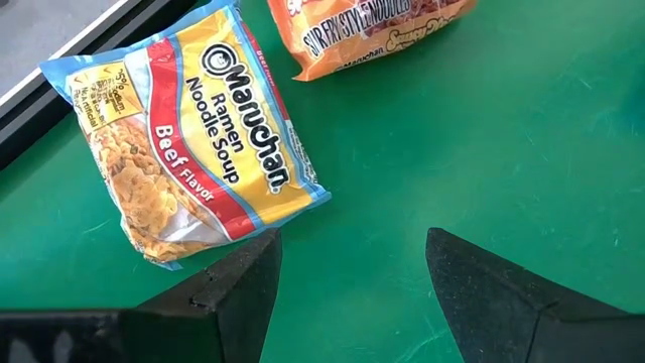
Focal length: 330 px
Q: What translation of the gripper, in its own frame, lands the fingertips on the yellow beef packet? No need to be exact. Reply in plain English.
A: The fingertips will meet the yellow beef packet after a gripper-frame move of 9 centimeters left, 2 centimeters up and 9 centimeters forward.
